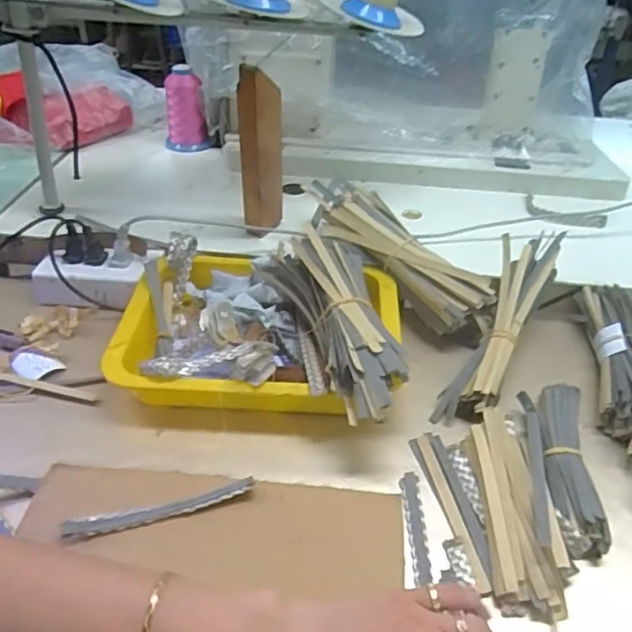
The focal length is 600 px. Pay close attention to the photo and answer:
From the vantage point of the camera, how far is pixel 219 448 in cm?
48.7

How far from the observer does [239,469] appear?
46.7 centimetres

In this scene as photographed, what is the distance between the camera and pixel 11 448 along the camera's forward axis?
476mm

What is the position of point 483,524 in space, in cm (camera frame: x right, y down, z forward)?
(12.1, 15.1, 43.5)

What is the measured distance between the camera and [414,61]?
2.505 ft

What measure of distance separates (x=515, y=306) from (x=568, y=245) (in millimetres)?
191

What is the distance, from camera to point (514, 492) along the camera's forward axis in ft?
1.442

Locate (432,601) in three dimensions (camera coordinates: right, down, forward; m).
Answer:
(0.064, 0.159, 0.334)

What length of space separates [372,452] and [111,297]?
308mm

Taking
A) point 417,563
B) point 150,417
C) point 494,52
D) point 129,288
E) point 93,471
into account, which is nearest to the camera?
point 417,563

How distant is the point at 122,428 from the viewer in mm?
502

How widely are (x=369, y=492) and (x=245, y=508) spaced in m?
0.094

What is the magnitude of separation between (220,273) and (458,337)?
0.254m

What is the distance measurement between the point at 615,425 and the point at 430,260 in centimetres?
22.2

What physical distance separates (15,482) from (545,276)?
1.619ft

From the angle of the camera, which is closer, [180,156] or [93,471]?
[93,471]

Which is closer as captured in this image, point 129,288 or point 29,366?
point 29,366

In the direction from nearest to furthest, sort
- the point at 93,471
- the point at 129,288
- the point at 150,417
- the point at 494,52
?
the point at 93,471 → the point at 150,417 → the point at 129,288 → the point at 494,52

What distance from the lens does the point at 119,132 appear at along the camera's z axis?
0.886 m

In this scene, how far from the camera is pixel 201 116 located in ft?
2.740

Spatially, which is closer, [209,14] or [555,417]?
[555,417]

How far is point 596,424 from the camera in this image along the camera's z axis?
0.515 metres

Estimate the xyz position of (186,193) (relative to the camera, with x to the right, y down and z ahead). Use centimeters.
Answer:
(-16.7, -15.8, 77.7)
